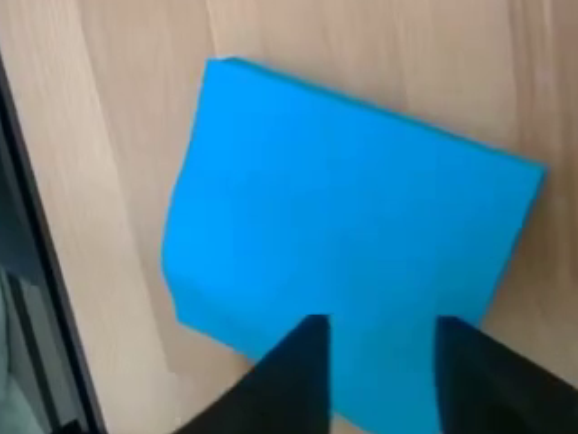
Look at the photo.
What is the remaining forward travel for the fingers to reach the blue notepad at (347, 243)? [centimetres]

Looks like 1.8 centimetres.

